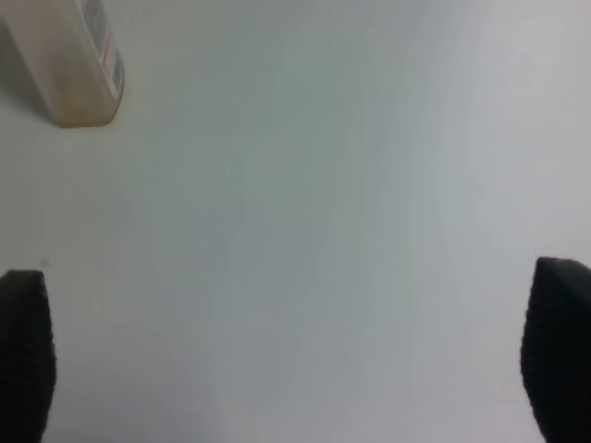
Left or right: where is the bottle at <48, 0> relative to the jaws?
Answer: left
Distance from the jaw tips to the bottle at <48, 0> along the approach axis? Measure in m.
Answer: 0.242m
